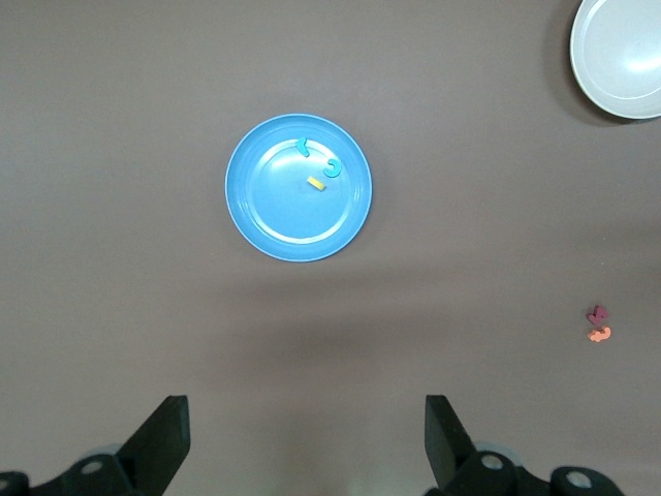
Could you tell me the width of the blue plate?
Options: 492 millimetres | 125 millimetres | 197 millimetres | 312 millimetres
197 millimetres
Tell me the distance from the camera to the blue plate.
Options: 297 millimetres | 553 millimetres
553 millimetres
